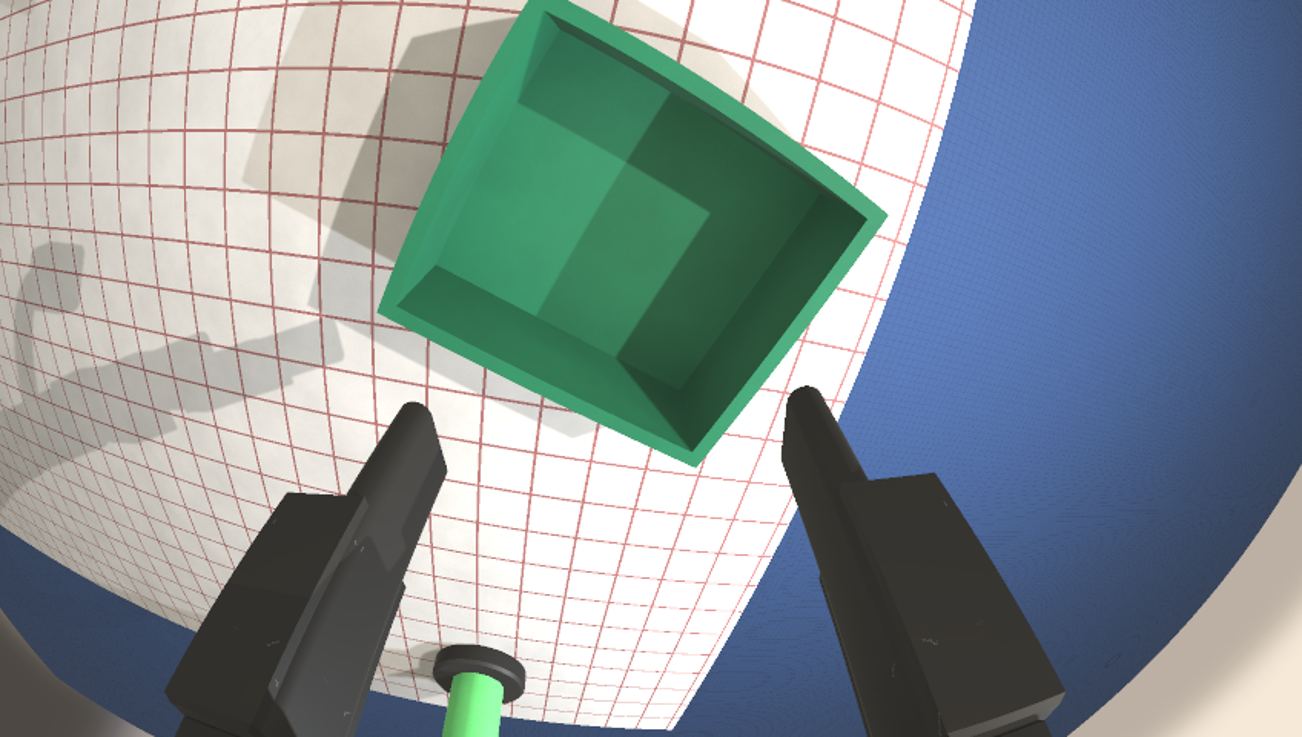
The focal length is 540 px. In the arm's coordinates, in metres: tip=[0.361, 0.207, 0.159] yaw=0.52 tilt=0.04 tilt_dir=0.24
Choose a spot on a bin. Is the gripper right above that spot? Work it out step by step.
Bin: pixel (624, 235)
Where the gripper would land: (612, 244)
Gap right in the image ≈ 0.006 m
Gap up in the image ≈ 0.005 m
Image right, in the arm's axes = (cos(yaw), sin(yaw)) = (cos(0.52), sin(0.52)) = (0.868, 0.497)
Image up, in the arm's axes = (-sin(yaw), cos(yaw)) = (-0.497, 0.868)
Move = gap right × image right + gap up × image up = 0.006 × (0.868, 0.497) + 0.005 × (-0.497, 0.868) = (0.003, 0.007) m
Goal = tip + move = (0.361, 0.207) + (0.003, 0.007) = (0.364, 0.214) m
Length of the move = √(0.003² + 0.007²) = 0.008 m
Lined up (within 0.02 m)? 0.008 < 0.02, so yes
